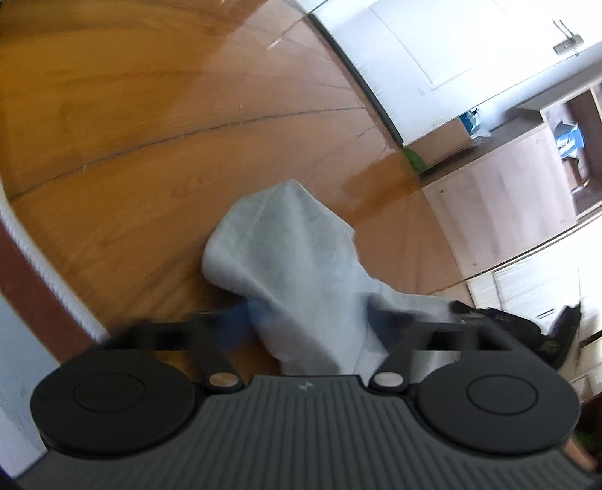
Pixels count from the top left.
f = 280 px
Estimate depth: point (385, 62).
85.9 centimeters.
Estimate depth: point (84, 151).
12.3 centimeters.
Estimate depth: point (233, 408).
5.5 centimeters.
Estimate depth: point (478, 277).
93.4 centimeters.
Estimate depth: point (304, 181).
30.9 centimeters.
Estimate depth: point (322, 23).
91.9 centimeters.
